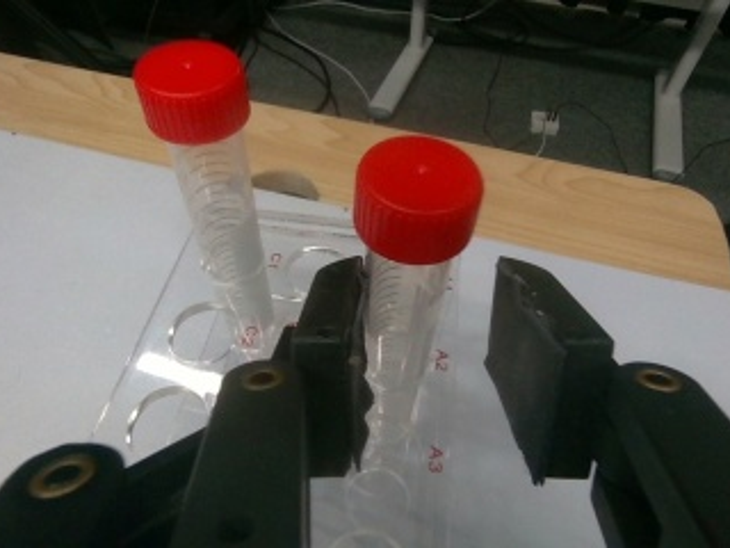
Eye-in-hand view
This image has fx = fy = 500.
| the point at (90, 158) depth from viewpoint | 28 cm |
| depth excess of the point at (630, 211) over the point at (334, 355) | 21 cm |
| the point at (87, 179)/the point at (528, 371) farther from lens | the point at (87, 179) |
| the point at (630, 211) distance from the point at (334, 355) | 26 cm |
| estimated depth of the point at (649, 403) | 6 cm |
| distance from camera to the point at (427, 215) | 7 cm |
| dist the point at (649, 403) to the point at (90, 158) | 29 cm |
